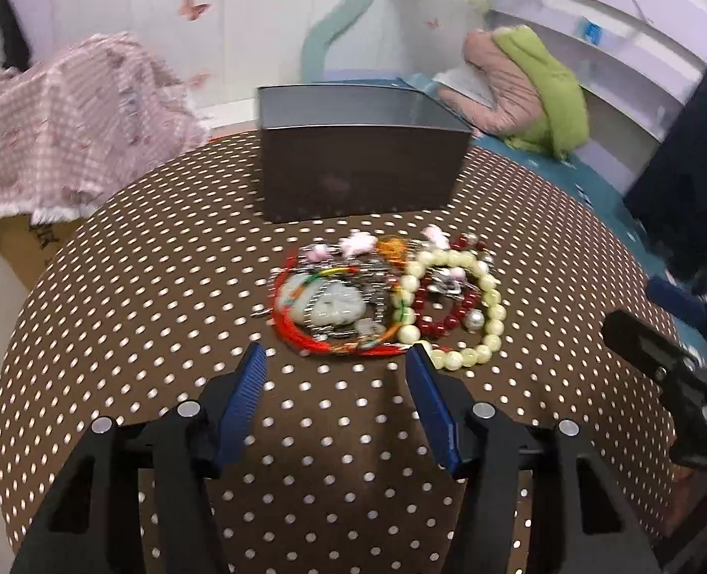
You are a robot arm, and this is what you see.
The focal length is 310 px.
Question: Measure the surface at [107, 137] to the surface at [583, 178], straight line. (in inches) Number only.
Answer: 68.9

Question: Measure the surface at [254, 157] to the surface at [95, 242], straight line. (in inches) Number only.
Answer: 6.1

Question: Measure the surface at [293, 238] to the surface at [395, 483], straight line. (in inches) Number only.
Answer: 5.9

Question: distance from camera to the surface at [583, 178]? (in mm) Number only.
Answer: 1043

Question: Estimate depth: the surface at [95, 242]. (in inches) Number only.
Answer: 6.5

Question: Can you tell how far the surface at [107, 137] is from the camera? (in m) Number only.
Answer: 0.532

